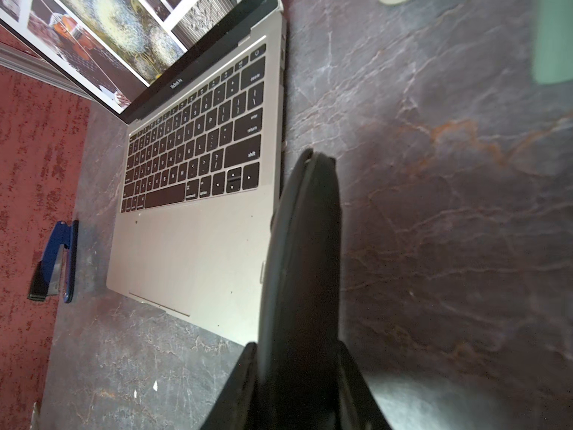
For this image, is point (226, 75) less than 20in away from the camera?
Yes.
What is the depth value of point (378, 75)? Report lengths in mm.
130mm.
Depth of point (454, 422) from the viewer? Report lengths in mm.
93mm.
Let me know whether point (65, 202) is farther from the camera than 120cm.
No.
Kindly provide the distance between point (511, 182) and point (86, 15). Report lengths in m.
0.346m.
